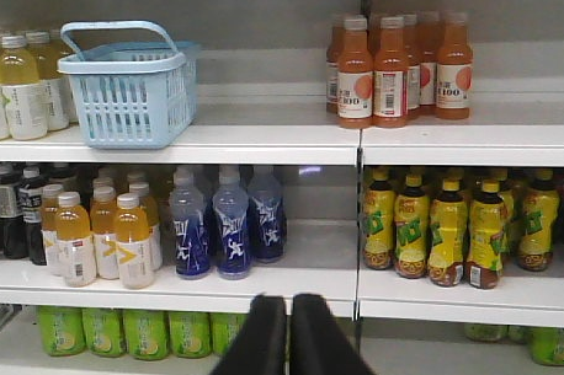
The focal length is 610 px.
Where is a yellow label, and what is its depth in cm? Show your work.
Position in the image: (539, 207)
Endpoints: (536, 254), (543, 190)
Size in the image = √((543 - 536)² + (254 - 190)²) = 64 px
Real size ≈ 12.9 cm
Depth = focal length × real size / size in the image = 610 × 12.9 / 64 = 123.0 cm
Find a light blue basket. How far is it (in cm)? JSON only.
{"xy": [134, 89], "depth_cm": 100.3}
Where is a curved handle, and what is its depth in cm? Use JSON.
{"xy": [96, 27], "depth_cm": 98.5}
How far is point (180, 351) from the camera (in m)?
1.399
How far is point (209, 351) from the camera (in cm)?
141.1
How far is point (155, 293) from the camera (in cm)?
117.9
